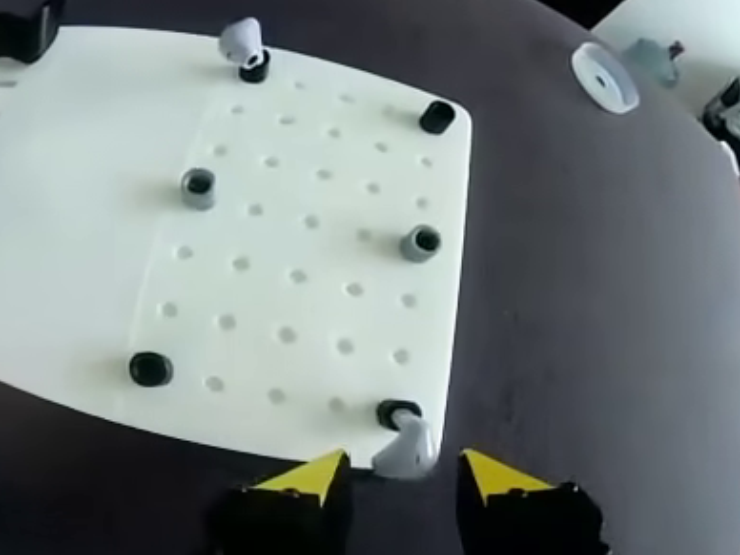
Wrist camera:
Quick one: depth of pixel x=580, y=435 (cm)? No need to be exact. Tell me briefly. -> From where the picture was taken, pixel x=580, y=435 is about 16 cm away.
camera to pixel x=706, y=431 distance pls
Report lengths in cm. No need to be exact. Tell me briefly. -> The range from the camera to pixel x=706, y=431 is 19 cm.
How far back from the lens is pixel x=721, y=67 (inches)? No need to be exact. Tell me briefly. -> Pixel x=721, y=67 appears at a camera distance of 48 in.
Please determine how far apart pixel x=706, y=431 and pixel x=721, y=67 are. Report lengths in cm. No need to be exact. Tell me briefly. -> The real-world distance between pixel x=706, y=431 and pixel x=721, y=67 is approximately 218 cm.
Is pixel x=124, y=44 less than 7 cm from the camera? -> no
